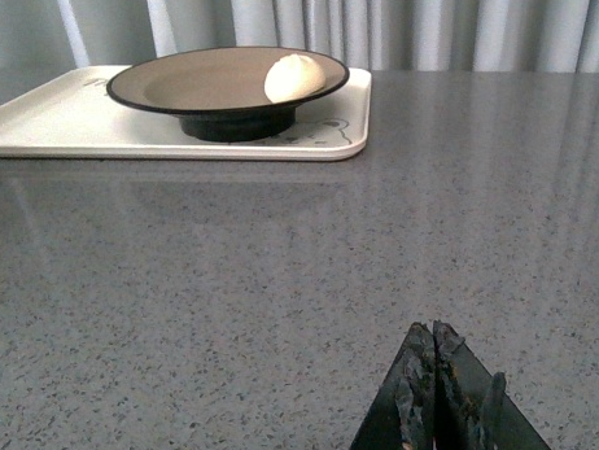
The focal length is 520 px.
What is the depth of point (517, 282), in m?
0.302
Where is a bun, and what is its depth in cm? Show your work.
Location: (294, 78)
Endpoints: (265, 84), (322, 68)
Span in pixels = sqrt((322 - 265)^2 + (84 - 68)^2) = 59 px
Physical span: about 5.5 cm
Distance = focal length * physical span / span in pixels = 520 * 5.5 / 59 = 48.5 cm
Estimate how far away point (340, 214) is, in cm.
36.8
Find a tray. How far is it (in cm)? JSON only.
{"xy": [53, 122], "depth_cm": 52.2}
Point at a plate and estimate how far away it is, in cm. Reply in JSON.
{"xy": [195, 81], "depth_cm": 56.1}
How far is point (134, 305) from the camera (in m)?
0.280
